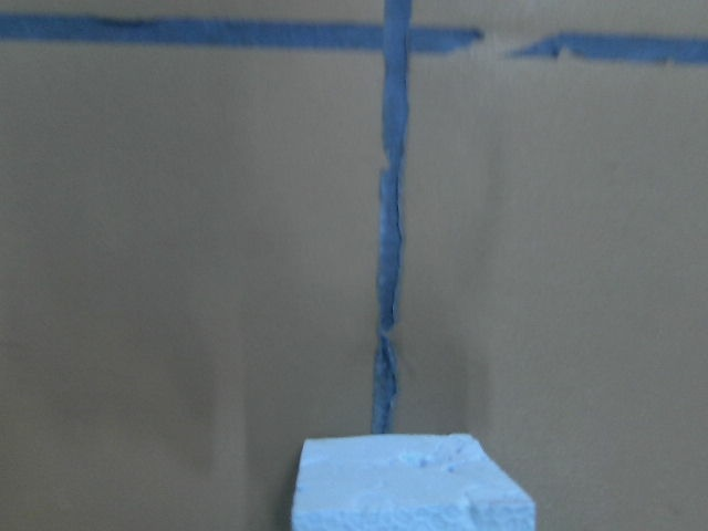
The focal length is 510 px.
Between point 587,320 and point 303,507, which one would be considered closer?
point 303,507

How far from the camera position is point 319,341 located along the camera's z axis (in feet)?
0.631

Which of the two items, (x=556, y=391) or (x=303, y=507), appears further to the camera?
(x=556, y=391)

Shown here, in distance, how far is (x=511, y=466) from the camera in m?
0.195

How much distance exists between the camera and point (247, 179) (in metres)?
0.192

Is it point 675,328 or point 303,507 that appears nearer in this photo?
point 303,507

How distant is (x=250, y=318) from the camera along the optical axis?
0.192 m

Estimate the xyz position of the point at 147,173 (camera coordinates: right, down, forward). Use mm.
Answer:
(-77, -36, 192)

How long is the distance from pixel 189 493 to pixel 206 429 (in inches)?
0.98

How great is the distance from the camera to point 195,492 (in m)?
0.192

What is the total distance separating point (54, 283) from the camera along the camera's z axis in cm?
19.2

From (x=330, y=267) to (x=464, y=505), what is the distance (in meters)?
0.092

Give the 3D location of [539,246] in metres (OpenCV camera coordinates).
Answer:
(0.069, -0.008, 0.193)

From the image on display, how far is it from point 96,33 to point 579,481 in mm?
248

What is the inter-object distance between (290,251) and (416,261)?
4.7 cm

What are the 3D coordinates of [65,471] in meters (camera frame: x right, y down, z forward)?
(-0.108, 0.076, 0.193)

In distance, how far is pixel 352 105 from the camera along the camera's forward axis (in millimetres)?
192

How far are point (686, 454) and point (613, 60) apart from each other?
0.152m

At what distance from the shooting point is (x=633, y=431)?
19.4 centimetres

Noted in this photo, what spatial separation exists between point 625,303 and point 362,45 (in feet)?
0.453

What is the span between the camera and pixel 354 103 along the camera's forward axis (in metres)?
0.192
